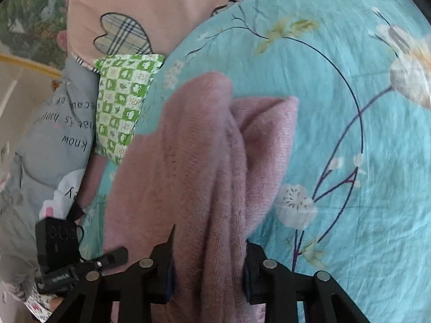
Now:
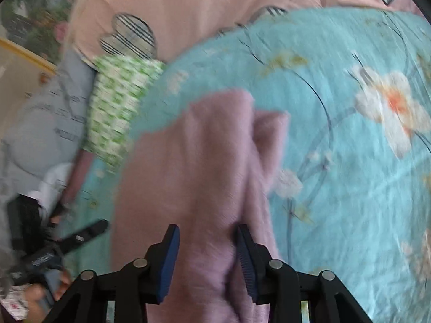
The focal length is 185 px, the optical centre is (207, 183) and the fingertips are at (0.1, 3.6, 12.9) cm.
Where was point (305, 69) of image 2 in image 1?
[314, 34]
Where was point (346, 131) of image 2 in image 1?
[383, 122]
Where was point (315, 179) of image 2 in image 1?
[336, 200]
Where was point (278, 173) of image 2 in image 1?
[285, 190]
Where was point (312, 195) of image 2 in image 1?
[330, 225]
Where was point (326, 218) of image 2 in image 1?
[347, 263]
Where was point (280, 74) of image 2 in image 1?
[282, 46]
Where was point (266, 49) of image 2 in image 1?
[262, 19]
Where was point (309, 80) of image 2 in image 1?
[322, 48]
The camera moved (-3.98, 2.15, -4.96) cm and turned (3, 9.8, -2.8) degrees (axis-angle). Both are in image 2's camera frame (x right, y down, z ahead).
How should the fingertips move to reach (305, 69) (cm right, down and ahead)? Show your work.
Match in image 1: (314, 34)
Lens distortion: too large to triangulate
Depth ~ 16.3 cm
Right of the camera ~ 11.4 cm
Down from the camera ~ -13.4 cm
Offset = (right, down, depth) - fingertips = (11.4, -13.4, 16.3) - (0.1, 3.6, 12.9) = (11.3, -17.0, 3.4) cm
Would closing now pinch that exact spot? no
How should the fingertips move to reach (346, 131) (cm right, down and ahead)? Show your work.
Match in image 1: (383, 122)
Lens distortion: too large to triangulate
Depth ~ 13.3 cm
Right of the camera ~ 13.2 cm
Down from the camera ~ -4.9 cm
Offset = (right, down, depth) - fingertips = (13.2, -4.9, 13.3) - (0.1, 3.6, 12.9) = (13.1, -8.5, 0.4) cm
Would closing now pinch that exact spot? no
